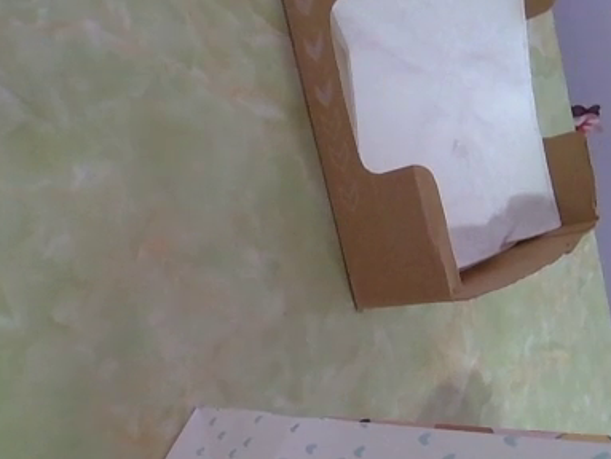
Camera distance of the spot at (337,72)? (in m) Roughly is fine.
~0.29 meters

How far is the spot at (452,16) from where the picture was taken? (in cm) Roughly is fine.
~39 centimeters

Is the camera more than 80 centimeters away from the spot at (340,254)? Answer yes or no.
No

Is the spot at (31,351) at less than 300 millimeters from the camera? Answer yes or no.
Yes

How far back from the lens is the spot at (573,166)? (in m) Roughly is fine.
~0.44 meters

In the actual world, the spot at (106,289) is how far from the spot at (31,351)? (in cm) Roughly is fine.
~3 centimeters

